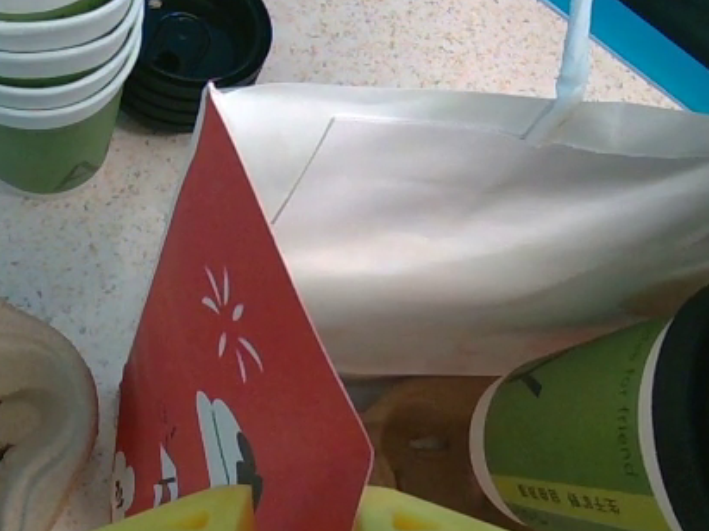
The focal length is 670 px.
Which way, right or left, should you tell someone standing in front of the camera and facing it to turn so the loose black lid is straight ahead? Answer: Right.
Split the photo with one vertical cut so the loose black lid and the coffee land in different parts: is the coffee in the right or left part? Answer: Right.
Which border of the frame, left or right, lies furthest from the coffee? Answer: Left.
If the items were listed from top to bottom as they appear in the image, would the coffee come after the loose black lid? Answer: Yes.
